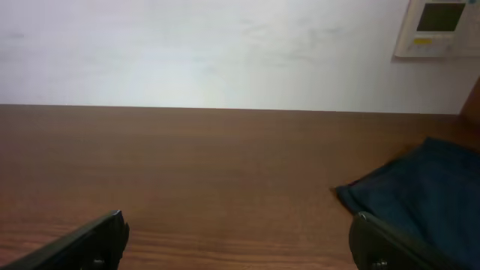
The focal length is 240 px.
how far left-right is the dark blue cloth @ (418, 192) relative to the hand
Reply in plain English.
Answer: Seen from the wrist camera, the dark blue cloth is offset from the fingertips by 258 mm right.
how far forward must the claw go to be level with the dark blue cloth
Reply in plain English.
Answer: The dark blue cloth lies ahead of the gripper tips, along the gripper axis, by 210 mm.
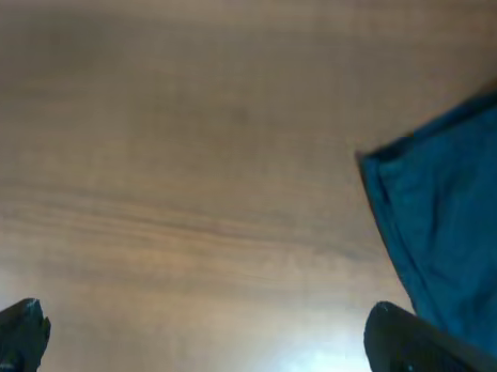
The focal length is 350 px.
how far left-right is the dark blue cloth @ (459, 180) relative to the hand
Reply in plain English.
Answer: Seen from the wrist camera, the dark blue cloth is offset from the fingertips by 288 mm right.
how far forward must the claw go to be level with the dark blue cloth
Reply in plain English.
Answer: The dark blue cloth lies ahead of the gripper tips, along the gripper axis, by 293 mm.
